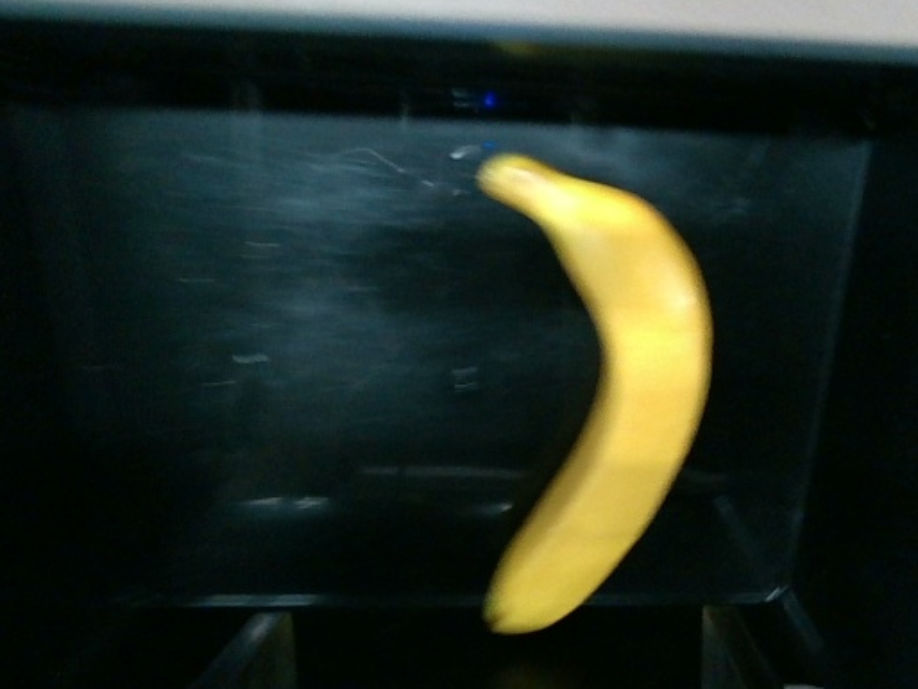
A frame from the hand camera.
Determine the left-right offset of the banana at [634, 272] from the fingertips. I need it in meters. It comes to 0.040 meters to the right.
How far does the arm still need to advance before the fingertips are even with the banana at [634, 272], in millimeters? Roughly 79 millimeters ahead of the tips.
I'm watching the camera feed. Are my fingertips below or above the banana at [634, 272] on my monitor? In the image, the fingertips are below the banana at [634, 272].
